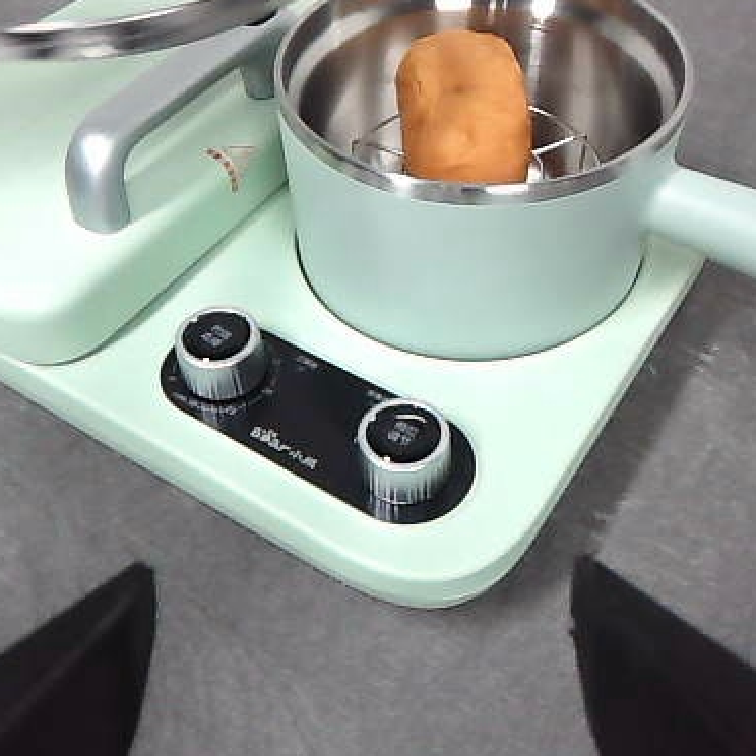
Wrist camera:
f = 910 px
What's the depth to the orange-brown potato located at <462, 104>? A rough figure will do. Reply in plain English.
Measured from the camera, the orange-brown potato located at <462, 104> is 0.34 m away.

If the gripper were to line up with the orange-brown potato located at <462, 104>, would it shift left or right? Reply in plain English.
Horizontally, the orange-brown potato located at <462, 104> is offset from the gripper to the right.

